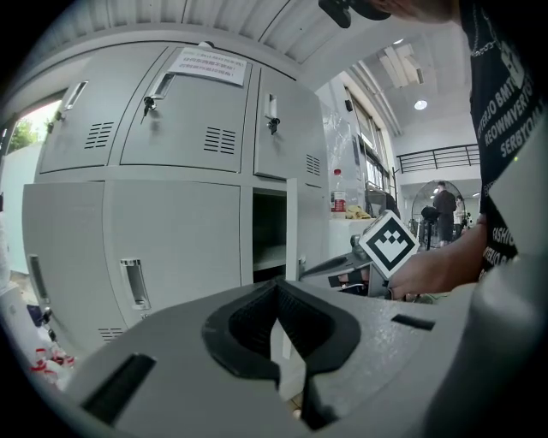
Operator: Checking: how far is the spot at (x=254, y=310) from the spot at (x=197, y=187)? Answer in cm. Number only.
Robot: 24.7
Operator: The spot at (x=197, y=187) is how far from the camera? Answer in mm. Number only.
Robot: 232
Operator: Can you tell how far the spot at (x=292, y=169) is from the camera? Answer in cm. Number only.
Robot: 35.0
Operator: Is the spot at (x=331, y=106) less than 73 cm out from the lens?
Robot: No
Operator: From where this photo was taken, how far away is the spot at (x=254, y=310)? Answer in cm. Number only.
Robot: 7.0
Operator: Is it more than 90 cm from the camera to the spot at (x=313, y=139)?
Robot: No
